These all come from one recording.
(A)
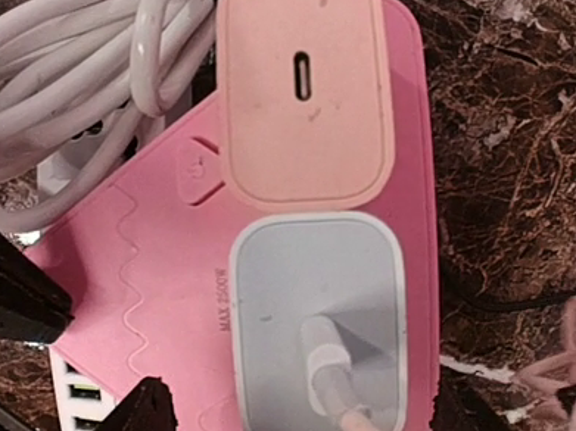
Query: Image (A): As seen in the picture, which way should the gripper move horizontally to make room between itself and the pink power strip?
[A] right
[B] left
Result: [A]
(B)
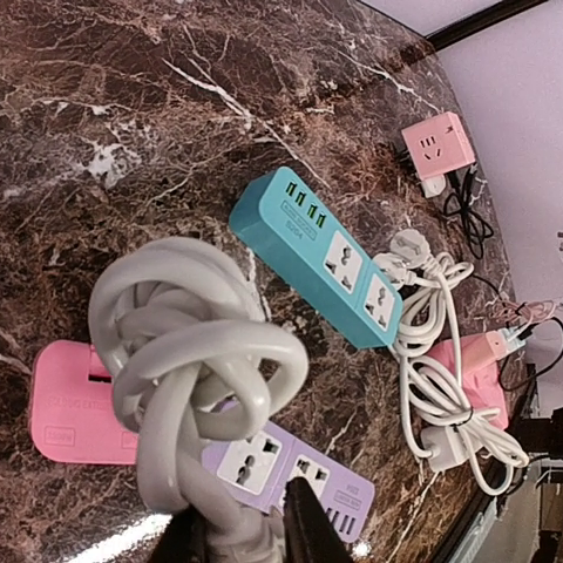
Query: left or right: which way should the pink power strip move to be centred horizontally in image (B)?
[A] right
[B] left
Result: [A]
